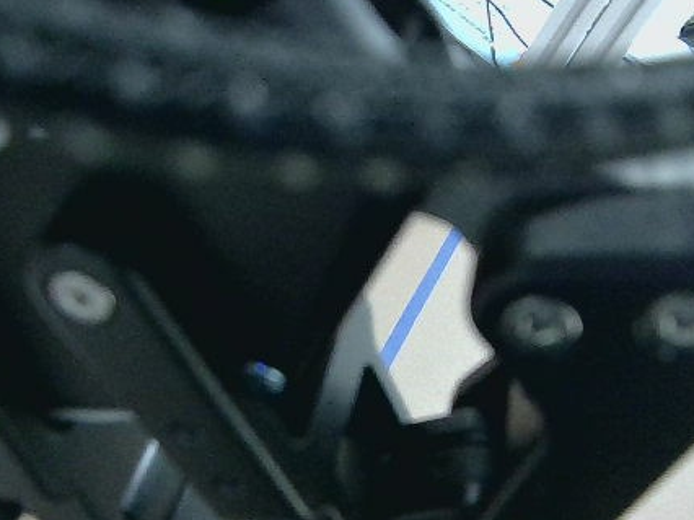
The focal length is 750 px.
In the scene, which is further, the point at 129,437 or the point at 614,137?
the point at 129,437

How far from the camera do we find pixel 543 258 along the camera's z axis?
0.222 ft

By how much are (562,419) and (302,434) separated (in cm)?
3.2

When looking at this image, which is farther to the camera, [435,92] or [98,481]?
[98,481]

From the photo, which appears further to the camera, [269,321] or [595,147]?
[269,321]

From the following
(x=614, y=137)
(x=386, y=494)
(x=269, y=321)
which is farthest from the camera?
(x=386, y=494)

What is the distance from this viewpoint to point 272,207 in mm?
73

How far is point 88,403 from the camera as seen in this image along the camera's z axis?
0.331 ft

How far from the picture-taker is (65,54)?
0.064m

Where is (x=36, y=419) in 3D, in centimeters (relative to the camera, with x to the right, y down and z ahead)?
(-4.2, 2.2, 10.0)

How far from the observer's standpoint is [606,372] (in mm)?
73

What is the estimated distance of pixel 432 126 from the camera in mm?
63

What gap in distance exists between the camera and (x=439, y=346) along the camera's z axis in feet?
1.677

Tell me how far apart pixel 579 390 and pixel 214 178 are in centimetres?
4.2

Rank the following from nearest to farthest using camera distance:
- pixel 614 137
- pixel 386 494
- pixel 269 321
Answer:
pixel 614 137 → pixel 269 321 → pixel 386 494

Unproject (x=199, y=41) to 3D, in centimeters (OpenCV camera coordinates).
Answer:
(-1.3, -1.9, 6.6)

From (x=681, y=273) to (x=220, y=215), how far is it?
1.67 inches

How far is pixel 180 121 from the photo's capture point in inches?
2.61

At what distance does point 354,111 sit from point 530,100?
0.015 m

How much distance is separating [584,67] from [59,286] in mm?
55

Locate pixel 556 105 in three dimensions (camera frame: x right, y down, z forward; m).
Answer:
(0.017, -0.013, 0.062)

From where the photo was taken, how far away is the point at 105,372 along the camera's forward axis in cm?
8.5
